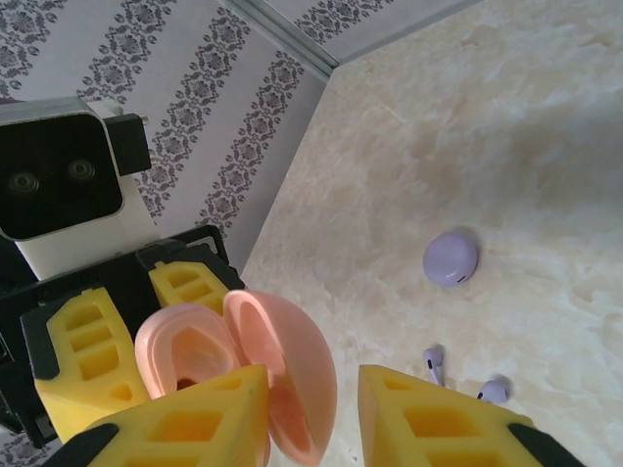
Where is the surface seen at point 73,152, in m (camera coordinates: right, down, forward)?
(-0.084, -0.029, 0.135)

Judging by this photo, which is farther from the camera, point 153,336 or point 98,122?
point 98,122

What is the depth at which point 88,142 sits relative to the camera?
0.447 feet

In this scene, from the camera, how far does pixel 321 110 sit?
29.31 inches

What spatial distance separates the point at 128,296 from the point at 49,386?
0.058 meters

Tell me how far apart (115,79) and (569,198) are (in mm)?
691

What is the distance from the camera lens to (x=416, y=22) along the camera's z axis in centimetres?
60.0

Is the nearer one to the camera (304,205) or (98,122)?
(98,122)

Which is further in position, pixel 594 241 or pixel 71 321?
pixel 594 241

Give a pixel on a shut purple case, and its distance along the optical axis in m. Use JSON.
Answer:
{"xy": [451, 256], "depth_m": 0.330}

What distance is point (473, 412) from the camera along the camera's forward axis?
0.219ft

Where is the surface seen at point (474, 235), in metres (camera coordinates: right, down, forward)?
(0.145, 0.002, 0.343)

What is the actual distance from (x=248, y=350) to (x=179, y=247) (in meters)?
0.076

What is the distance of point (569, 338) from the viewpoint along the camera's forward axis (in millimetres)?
249

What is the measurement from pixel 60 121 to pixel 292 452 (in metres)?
0.126

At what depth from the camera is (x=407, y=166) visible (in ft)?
1.504

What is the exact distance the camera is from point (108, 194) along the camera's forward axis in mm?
148

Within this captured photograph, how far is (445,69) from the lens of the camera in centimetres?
47.7
